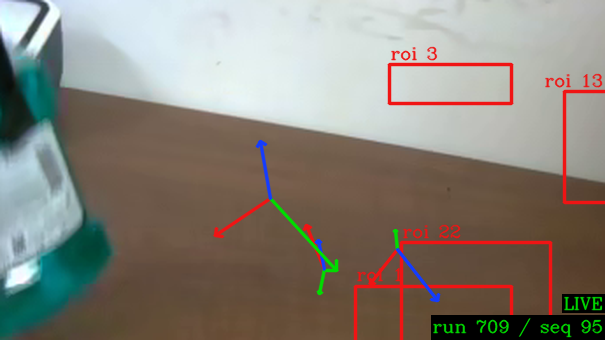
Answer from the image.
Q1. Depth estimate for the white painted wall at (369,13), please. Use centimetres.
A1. 58.1 centimeters.

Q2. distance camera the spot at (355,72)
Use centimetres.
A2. 60.9 centimeters.

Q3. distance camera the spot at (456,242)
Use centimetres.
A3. 47.0 centimeters.

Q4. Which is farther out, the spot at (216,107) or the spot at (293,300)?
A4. The spot at (216,107).

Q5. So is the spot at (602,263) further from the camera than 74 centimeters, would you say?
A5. No.

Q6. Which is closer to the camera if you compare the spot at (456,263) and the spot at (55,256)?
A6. The spot at (55,256).

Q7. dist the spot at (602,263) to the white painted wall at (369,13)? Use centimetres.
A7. 33.2 centimeters.

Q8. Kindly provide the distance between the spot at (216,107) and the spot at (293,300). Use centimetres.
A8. 31.3 centimeters.

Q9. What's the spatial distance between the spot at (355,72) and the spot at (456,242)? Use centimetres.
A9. 22.8 centimeters.

